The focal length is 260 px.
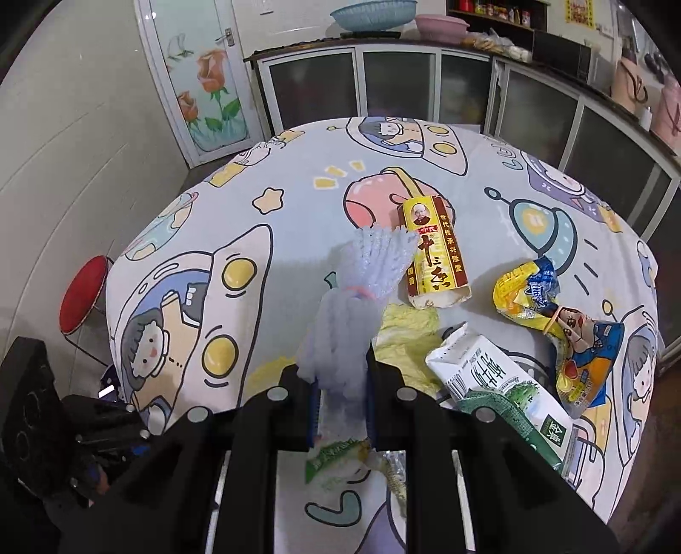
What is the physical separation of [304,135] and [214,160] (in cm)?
181.5

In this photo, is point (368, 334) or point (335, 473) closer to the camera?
point (368, 334)

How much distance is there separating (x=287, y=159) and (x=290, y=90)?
1051 millimetres

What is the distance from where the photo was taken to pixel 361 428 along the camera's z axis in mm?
96

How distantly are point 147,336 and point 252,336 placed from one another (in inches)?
5.89

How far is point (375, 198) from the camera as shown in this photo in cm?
35.0

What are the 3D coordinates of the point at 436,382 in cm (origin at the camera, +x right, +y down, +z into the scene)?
(8.3, 9.1, 20.0)

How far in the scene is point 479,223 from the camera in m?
0.31

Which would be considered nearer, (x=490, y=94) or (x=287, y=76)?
(x=287, y=76)

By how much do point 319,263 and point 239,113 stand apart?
1959 millimetres

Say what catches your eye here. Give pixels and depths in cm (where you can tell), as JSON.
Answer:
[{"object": "orange-blue wrapper", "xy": [588, 358]}, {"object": "green-and-white milk carton", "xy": [498, 384], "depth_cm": 17.4}, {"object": "pale lilac foam fruit net", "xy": [366, 273]}, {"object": "yellow snack wrapper", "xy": [528, 286], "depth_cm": 22.2}, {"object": "yellow spice box", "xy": [434, 252], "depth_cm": 23.6}, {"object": "red stool", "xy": [83, 294]}]

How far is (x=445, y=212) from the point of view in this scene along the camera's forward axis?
259 millimetres

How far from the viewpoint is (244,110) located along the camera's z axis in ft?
5.26

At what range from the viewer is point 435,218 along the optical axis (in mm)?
255

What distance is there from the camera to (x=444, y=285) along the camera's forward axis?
215 mm

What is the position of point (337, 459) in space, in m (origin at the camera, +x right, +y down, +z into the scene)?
(-0.002, 0.129, 0.152)

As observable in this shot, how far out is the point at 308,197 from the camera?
36.3cm

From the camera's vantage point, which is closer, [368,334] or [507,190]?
[368,334]
